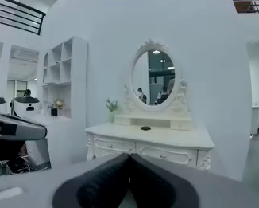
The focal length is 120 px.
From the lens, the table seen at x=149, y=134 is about 907 mm away.
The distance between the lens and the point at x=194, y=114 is 1026 mm.
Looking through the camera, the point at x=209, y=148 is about 603 mm away.
